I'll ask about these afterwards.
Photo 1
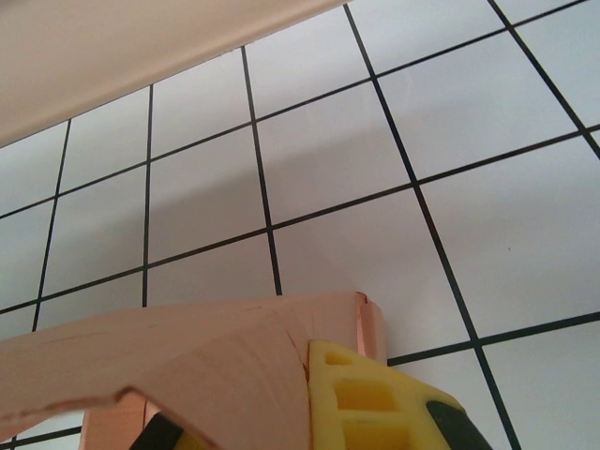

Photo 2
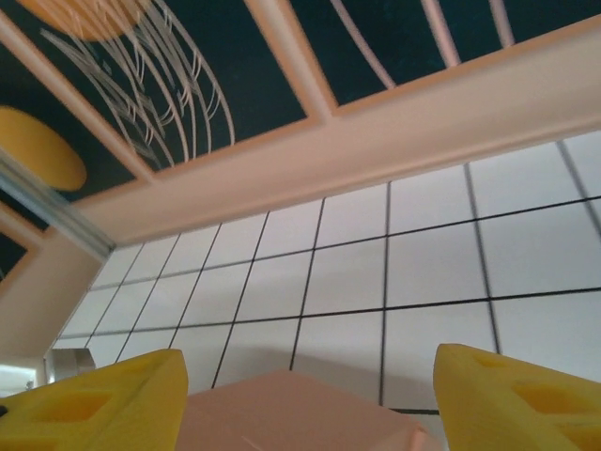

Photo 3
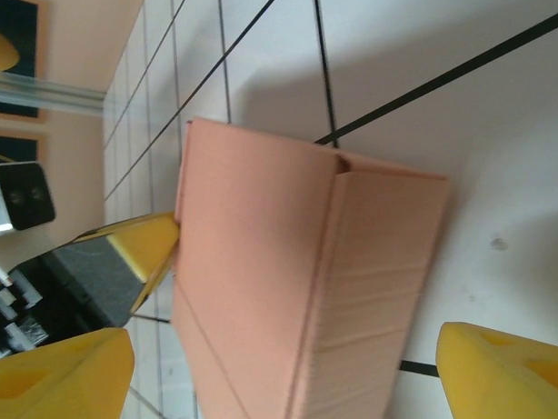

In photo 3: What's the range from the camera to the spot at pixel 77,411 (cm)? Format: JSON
{"estimate_cm": 7.0}

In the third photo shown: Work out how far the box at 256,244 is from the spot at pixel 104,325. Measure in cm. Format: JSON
{"estimate_cm": 14.1}

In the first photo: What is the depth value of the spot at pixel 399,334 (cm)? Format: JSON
{"estimate_cm": 20.0}

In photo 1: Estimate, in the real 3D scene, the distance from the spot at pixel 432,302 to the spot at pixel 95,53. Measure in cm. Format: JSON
{"estimate_cm": 38.6}

